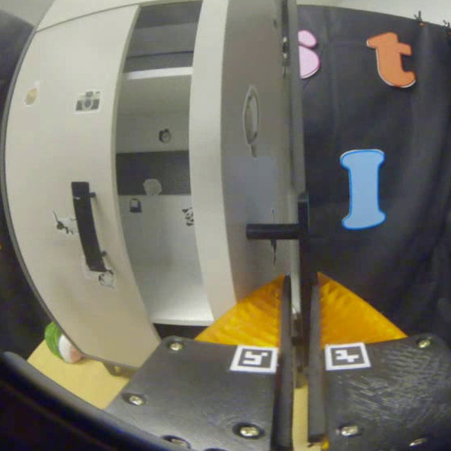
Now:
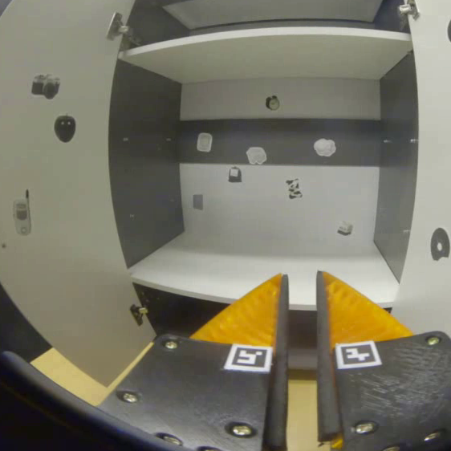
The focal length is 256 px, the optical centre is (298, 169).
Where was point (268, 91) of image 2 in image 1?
[161, 124]
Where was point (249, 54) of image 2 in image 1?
[135, 91]
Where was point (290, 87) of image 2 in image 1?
[180, 120]
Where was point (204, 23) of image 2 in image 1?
hidden
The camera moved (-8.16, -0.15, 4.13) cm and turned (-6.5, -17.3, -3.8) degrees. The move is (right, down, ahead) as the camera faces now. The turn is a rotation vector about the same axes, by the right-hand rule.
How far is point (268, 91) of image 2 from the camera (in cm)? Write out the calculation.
In image 1: (161, 124)
Lens distortion: too large to triangulate
Estimated depth ≈ 58.3 cm
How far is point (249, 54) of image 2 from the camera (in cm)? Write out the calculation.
In image 1: (135, 91)
Lens distortion: too large to triangulate
Estimated depth ≈ 39.5 cm
